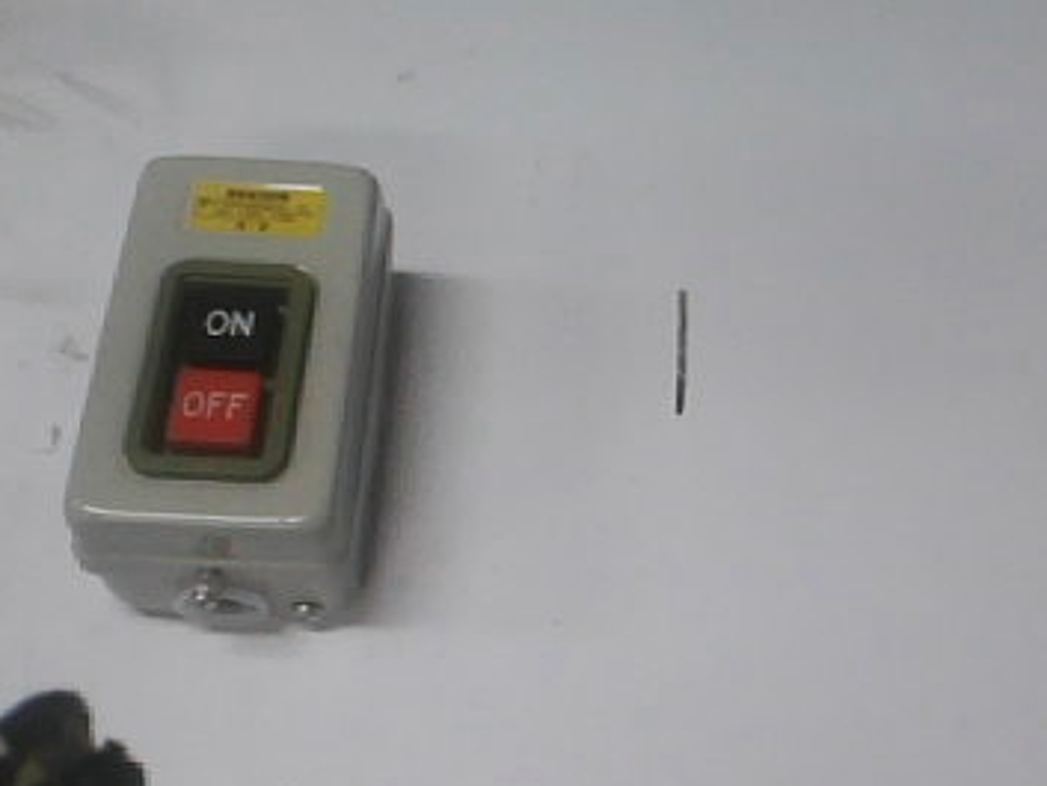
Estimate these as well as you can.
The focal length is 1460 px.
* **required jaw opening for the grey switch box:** 0.062 m
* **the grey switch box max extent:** 0.106 m
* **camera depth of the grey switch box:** 0.306 m
